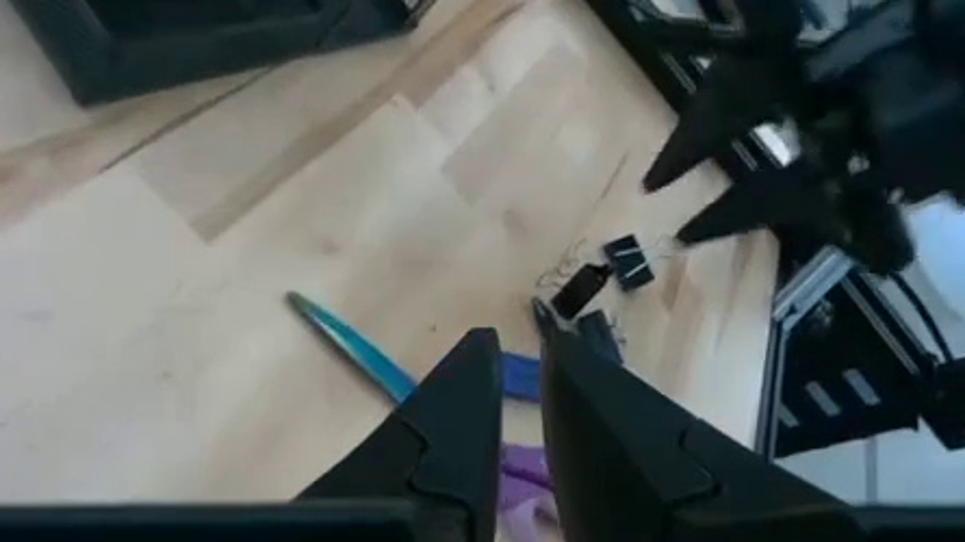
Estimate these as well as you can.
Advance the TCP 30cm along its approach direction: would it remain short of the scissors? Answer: no
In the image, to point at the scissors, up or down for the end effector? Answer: down
